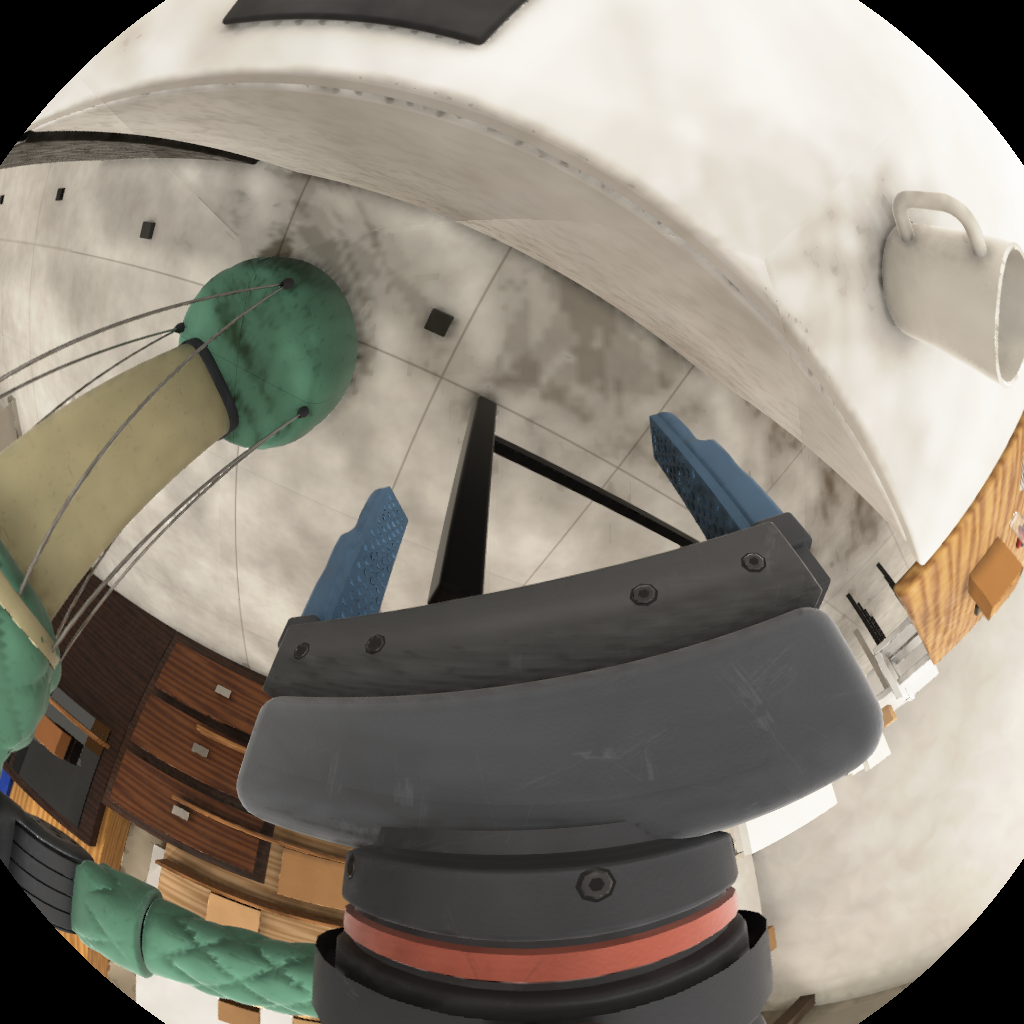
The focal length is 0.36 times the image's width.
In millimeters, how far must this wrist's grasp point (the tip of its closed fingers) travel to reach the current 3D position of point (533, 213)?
310

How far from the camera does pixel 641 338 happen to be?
35.18 inches

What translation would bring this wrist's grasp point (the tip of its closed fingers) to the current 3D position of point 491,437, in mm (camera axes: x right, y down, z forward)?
(-49, -147, 659)

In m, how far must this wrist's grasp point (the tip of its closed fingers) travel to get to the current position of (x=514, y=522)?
1.109

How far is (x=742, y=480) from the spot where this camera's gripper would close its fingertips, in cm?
8.7

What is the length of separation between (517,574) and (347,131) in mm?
1364

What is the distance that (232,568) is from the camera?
1417 mm

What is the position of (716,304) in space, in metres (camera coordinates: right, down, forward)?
(0.159, -0.161, 0.228)

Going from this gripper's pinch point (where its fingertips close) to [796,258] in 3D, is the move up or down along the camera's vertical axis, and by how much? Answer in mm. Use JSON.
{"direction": "up", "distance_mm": 123}

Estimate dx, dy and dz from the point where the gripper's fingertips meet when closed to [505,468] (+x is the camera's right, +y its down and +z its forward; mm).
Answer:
(-23, -116, 984)

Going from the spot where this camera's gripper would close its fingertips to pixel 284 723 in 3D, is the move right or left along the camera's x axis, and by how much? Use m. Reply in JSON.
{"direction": "left", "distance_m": 0.046}

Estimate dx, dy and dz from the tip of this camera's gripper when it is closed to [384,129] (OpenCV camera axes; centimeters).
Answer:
(-9.6, -26.1, 0.5)

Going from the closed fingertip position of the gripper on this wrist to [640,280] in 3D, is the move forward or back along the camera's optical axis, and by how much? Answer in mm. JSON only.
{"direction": "forward", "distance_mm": 181}

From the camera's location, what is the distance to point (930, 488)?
8.51 inches

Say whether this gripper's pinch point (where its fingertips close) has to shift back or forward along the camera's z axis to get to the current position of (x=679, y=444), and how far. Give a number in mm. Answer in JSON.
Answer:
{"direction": "back", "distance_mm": 38}

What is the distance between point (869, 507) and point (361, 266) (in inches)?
89.90

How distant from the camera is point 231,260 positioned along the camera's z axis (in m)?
0.690

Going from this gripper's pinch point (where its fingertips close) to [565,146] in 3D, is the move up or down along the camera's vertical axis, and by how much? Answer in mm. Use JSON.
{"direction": "up", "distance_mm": 152}

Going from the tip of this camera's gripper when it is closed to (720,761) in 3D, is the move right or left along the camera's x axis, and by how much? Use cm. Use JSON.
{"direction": "right", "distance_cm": 2.1}

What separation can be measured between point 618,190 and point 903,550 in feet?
9.271
